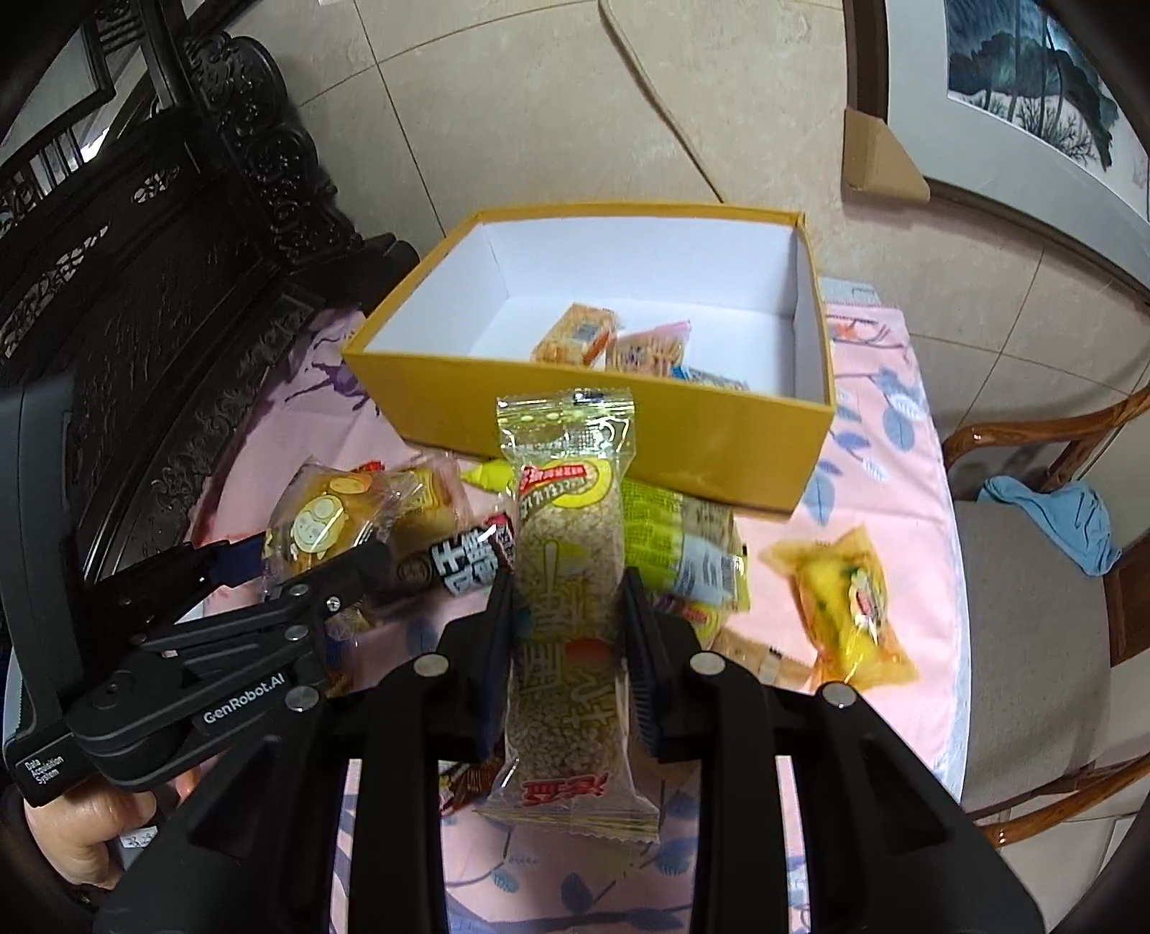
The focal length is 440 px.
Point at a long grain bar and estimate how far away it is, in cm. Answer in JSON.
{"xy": [568, 575], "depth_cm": 11.2}
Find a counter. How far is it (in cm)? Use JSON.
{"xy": [906, 547], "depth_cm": 24.0}
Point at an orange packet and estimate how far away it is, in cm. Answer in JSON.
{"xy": [576, 335], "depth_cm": 38.0}
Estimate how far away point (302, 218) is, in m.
0.392
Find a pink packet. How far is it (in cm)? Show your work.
Pixel: (647, 349)
Edge pixels: (611, 341), (685, 350)
Span in the image = √((685 − 611)² + (350 − 341)²) = 75 px
Physical span ≈ 6.4 cm
Depth = focal length × physical span ÷ span in the image = 440 × 6.4 ÷ 75 = 37.5 cm
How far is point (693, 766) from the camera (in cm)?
20.4
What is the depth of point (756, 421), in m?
0.206
